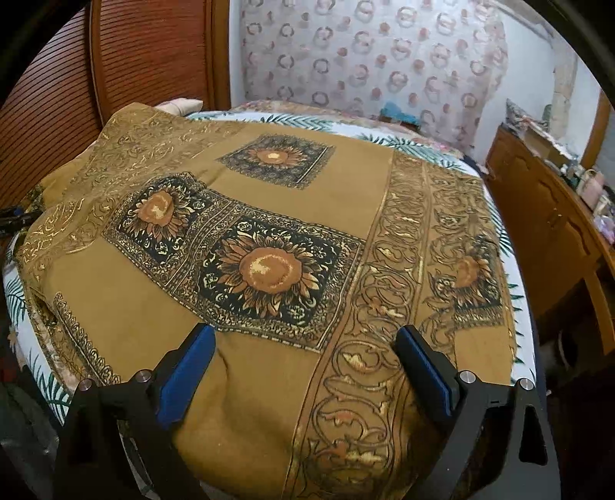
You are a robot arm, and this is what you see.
Could you check if the spot at pixel column 153, row 340 is closer to the camera than 0.21 m? Answer yes or no.

yes

Tell me which of the spot at pixel column 424, row 283 and the spot at pixel column 262, row 129 is more distant from the lens.

Farther: the spot at pixel column 262, row 129

Identify the one closer to the camera: the brown sunflower-patterned garment located at column 269, row 269 or the spot at pixel column 288, row 438.

The spot at pixel column 288, row 438 is closest.

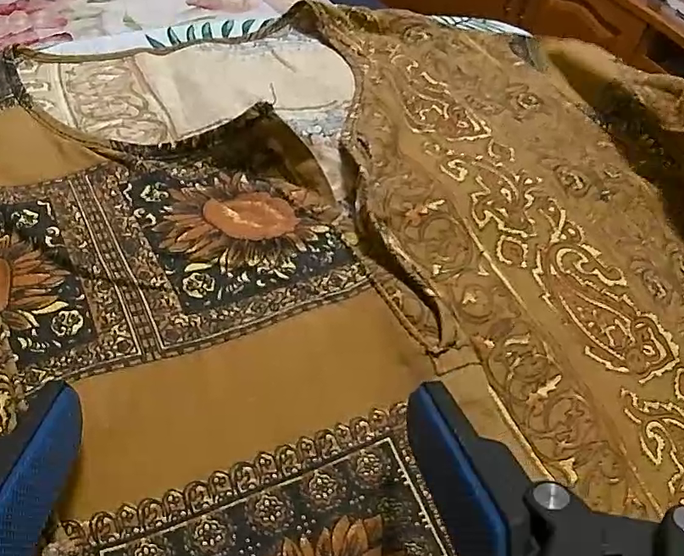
Could you check if the golden blouse located at column 257, row 367 is closer to the camera than 0.07 m? Answer yes or no.

no

Tell me which of the spot at pixel column 333, row 364 and the spot at pixel column 542, row 45 is more distant from the lens.

Farther: the spot at pixel column 542, row 45

Identify the one closer to the camera: the spot at pixel column 203, row 433 or the spot at pixel column 374, row 52.

The spot at pixel column 203, row 433 is closest.

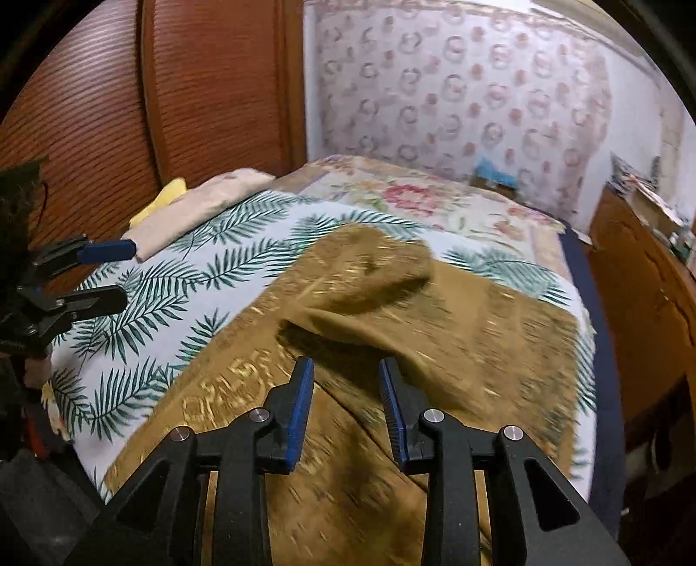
Could you check if the spot at pixel column 452, row 162 is closer to the camera than 1.3 m? Answer yes or no.

no

Tell me which of the spot at pixel column 262, row 211 and the spot at pixel column 372, row 118 is more distant from the lens.

Farther: the spot at pixel column 372, row 118

Identify the one closer to the camera: the spot at pixel column 346, row 190 or the spot at pixel column 406, row 144.

The spot at pixel column 346, row 190 is closest.

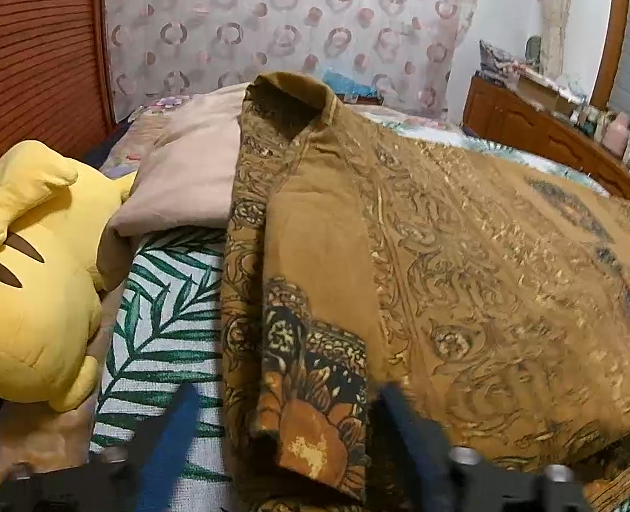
Could you check if the yellow plush toy located at column 19, row 297 is closer to the camera than 0.1 m? Answer yes or no.

no

Tell me which of the spot at pixel column 149, row 37 and the spot at pixel column 132, row 315 is more distant from the lens.

Farther: the spot at pixel column 149, row 37

Identify the one closer to the camera: the spot at pixel column 367, row 227 or the spot at pixel column 293, row 112.

The spot at pixel column 367, row 227 is closest.

